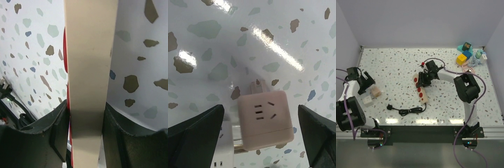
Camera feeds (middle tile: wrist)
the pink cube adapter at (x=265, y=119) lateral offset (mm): right 6
